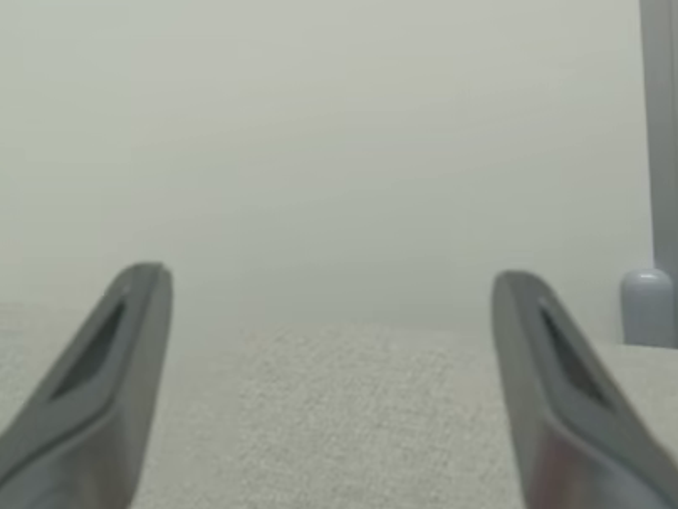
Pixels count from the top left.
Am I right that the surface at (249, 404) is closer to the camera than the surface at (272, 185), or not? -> Yes.
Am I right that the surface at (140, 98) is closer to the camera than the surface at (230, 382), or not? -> No.
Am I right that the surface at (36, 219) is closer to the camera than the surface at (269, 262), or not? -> No.
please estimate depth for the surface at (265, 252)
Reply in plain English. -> Roughly 0.783 metres from the viewpoint.
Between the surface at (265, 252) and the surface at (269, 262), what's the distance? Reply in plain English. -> Close to 0.011 metres.
